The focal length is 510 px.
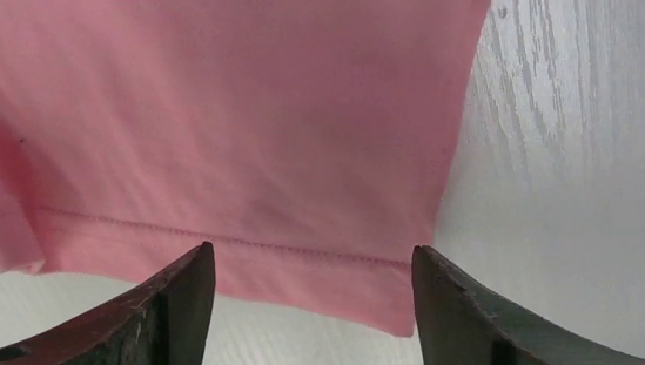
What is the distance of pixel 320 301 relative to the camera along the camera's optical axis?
0.17 meters

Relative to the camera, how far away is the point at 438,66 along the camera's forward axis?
13.7 cm

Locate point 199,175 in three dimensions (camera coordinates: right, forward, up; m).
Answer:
(-0.039, 0.160, 0.002)

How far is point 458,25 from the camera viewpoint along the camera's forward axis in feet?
0.43

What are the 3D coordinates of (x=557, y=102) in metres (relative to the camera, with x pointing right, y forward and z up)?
(0.064, 0.137, 0.022)

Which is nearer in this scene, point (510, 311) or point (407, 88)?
point (510, 311)

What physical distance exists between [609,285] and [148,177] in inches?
5.92

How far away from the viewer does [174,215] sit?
0.17 meters

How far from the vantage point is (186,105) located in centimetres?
15.0

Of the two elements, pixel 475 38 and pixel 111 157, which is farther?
pixel 111 157

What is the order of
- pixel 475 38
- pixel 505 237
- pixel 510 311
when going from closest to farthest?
pixel 510 311, pixel 475 38, pixel 505 237

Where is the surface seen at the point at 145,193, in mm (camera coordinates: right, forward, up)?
(-57, 165, -3)

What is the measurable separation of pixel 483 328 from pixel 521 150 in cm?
7.4

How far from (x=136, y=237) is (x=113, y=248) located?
0.40 inches

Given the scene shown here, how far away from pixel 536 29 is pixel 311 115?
2.51 inches

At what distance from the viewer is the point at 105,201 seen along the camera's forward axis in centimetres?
16.8

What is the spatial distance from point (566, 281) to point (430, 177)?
5.7 cm

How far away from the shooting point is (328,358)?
7.36 inches

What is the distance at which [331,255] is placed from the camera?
0.17 meters

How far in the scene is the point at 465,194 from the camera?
0.498ft

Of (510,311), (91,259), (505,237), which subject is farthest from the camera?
(91,259)

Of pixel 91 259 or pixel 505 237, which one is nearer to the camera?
pixel 505 237

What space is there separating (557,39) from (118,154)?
131 millimetres
